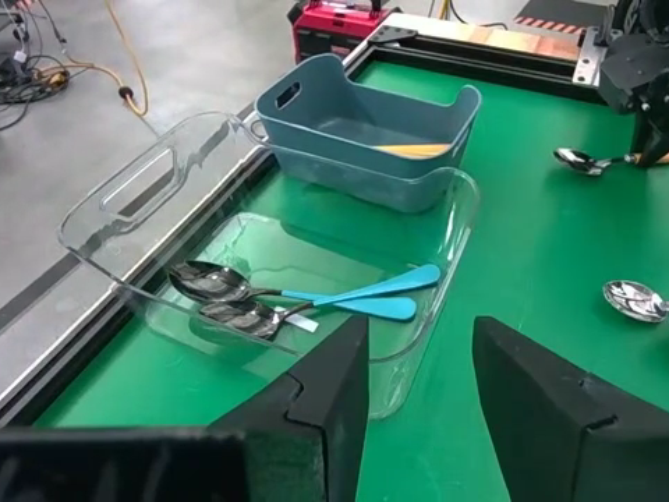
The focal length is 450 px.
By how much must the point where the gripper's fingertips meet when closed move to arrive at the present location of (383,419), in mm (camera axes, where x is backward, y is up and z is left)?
(-201, -96, -13)

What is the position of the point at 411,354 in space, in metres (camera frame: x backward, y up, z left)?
(-0.340, -0.079, -0.059)

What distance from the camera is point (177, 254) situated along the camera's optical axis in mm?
417

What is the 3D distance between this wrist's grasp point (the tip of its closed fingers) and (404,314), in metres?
0.254

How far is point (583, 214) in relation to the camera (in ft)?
1.385

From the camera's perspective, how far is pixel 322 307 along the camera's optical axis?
1.219ft

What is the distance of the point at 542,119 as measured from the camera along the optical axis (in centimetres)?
53.4

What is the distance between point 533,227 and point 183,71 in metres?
2.570

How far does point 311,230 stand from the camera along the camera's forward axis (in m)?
0.439

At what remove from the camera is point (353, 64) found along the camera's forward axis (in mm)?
633

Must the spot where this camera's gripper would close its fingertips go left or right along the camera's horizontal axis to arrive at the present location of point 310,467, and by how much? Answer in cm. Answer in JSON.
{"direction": "left", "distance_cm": 2.4}

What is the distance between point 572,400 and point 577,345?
1.034ft

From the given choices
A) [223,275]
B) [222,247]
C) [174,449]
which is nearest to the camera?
[174,449]

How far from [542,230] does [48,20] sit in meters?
3.621

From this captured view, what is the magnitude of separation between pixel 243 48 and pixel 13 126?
1.227 meters

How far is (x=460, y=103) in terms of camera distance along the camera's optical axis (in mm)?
458

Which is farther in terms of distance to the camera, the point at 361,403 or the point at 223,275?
the point at 223,275

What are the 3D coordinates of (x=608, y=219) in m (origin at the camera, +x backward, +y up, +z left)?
(-0.415, 0.031, -0.268)

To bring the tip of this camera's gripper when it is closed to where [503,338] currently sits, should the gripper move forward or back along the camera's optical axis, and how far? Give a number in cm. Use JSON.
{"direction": "back", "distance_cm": 2.0}

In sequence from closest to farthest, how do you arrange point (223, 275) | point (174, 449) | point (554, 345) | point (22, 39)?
point (174, 449) < point (554, 345) < point (223, 275) < point (22, 39)

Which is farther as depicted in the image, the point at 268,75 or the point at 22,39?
the point at 22,39

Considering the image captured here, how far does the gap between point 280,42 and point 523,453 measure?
2965 mm

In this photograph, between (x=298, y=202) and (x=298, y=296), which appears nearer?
(x=298, y=296)

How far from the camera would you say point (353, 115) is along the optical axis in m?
0.538

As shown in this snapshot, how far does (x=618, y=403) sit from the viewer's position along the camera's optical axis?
6.0cm

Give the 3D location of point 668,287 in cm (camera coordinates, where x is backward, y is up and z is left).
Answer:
(-35.5, -3.2, -28.5)

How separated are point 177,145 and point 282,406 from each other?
1.194 ft
